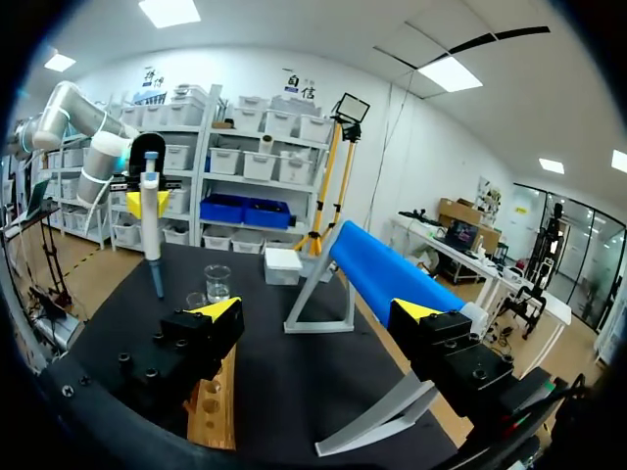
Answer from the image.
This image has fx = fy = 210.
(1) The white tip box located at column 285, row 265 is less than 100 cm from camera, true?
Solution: Yes.
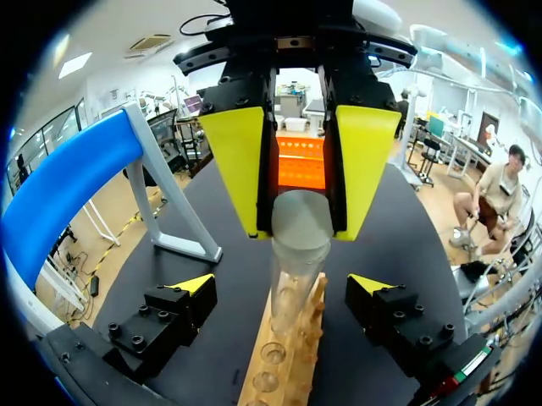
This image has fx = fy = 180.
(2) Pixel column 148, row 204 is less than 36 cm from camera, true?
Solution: Yes.
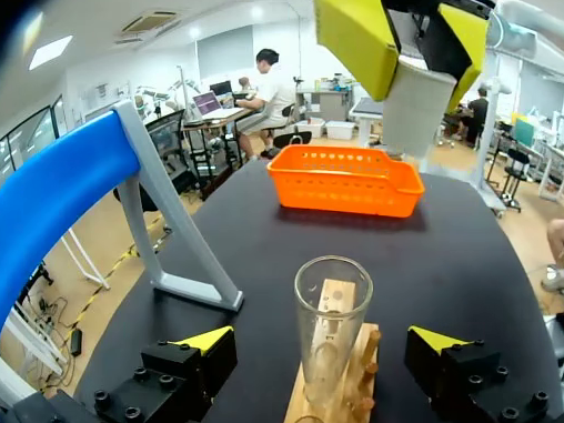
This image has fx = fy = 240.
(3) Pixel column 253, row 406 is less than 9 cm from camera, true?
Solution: No.
